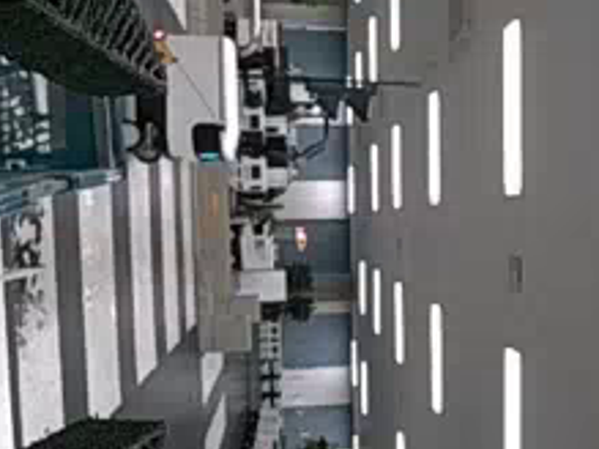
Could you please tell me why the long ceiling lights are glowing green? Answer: They're glowing white, not green.
For this image, is the point seen at 9,201 less than 0.7 meters away from the camera? Answer: yes
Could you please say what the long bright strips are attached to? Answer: They're on the grey ceiling.
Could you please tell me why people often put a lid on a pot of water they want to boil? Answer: A lid keeps the heat in, so the water boils sooner.
Which is farther out, the spot at pixel 400,294 or the spot at pixel 542,338? Tell me briefly. Answer: The spot at pixel 400,294, I'd say.
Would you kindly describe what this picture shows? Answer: It is a sideways view of a large indoor workspace with equipment, a striped light and dark surface, and dark textured pieces at the edge of the view.
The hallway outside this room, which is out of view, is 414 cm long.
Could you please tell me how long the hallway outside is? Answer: The hallway outside is 414 cm long.
